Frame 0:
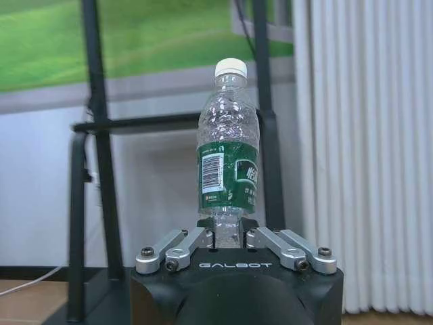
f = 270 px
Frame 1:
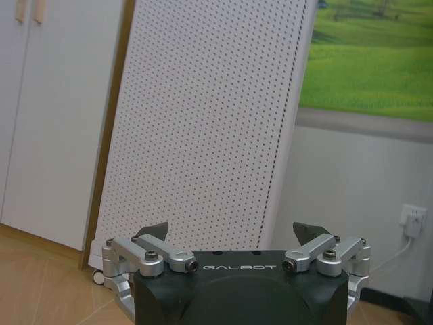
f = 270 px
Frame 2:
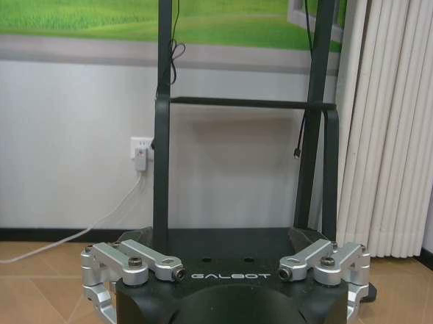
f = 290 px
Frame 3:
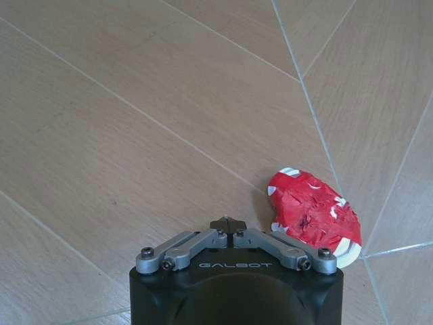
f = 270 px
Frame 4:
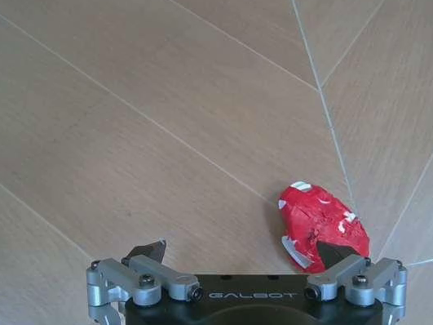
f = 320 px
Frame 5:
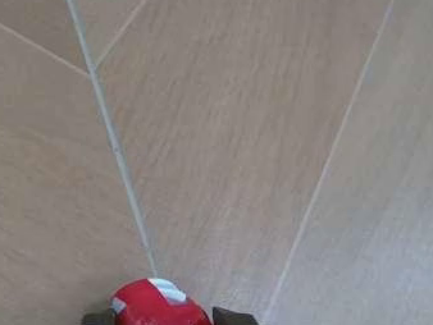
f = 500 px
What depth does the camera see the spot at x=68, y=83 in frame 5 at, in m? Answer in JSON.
{"estimate_m": 0.269}

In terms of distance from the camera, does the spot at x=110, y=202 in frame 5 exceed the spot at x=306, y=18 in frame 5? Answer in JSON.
{"estimate": false}

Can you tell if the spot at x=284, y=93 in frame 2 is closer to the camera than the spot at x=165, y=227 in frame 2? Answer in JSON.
{"estimate": false}

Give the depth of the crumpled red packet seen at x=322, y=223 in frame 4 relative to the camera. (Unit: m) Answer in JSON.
{"estimate_m": 0.274}

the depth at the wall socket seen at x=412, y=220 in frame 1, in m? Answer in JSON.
{"estimate_m": 1.035}

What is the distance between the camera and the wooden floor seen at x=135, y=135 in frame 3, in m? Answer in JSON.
{"estimate_m": 0.271}

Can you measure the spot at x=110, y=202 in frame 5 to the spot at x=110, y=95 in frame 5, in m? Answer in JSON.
{"estimate_m": 0.063}

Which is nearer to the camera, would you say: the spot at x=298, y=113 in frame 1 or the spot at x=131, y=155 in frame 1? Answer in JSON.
{"estimate": "spot at x=131, y=155 in frame 1"}

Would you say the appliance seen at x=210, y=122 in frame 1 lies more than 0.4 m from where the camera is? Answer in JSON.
{"estimate": true}

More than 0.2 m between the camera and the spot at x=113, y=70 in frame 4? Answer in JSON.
{"estimate": true}

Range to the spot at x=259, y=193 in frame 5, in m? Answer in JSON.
{"estimate_m": 0.282}

